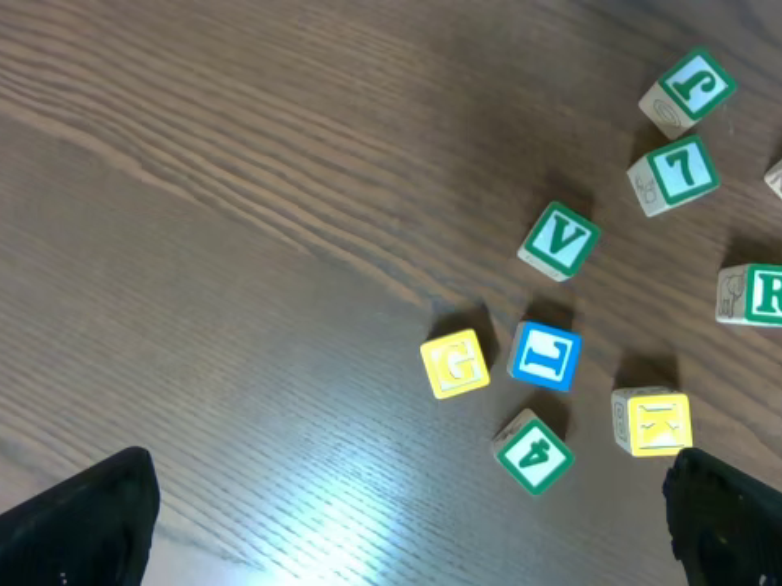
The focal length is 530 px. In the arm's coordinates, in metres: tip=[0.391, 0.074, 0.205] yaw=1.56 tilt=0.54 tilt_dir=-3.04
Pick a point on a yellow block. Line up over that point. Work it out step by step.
Yellow block: at (455, 363)
Going straight down, the gripper lands at: (428, 385)
Gap right in the picture ≈ 0.014 m
Gap up in the picture ≈ 0.011 m
Picture right, in the arm's axes = (cos(yaw), sin(yaw)) = (cos(1.56), sin(1.56)) = (0.011, 1.000)
Picture up, in the arm's axes = (-sin(yaw), cos(yaw)) = (-1.000, 0.011)
Move = gap right · picture right + gap up · picture up = 0.014 · (0.011, 1.000) + 0.011 · (-1.000, 0.011) = (-0.011, 0.014) m
Target = tip + move = (0.391, 0.074) + (-0.011, 0.014) = (0.380, 0.088) m
Distance to move = √((-0.011)² + 0.014²) = 0.018 m
Already lined up (within 0.02 m)? 0.018 < 0.02, so yes
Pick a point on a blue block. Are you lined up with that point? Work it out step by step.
Blue block: at (544, 355)
Going straight down, the gripper lands at: (428, 385)
Gap right in the picture ≈ 0.060 m
Gap up in the picture ≈ 0.016 m
Picture right, in the arm's axes = (cos(yaw), sin(yaw)) = (cos(1.56), sin(1.56)) = (0.011, 1.000)
Picture up, in the arm's axes = (-sin(yaw), cos(yaw)) = (-1.000, 0.011)
Move = gap right · picture right + gap up · picture up = 0.060 · (0.011, 1.000) + 0.016 · (-1.000, 0.011) = (-0.015, 0.060) m
Target = tip + move = (0.391, 0.074) + (-0.015, 0.060) = (0.376, 0.134) m
Distance to move = √((-0.015)² + 0.060²) = 0.062 m
Lined up (within 0.02 m)? 0.062 ≥ 0.02, so no
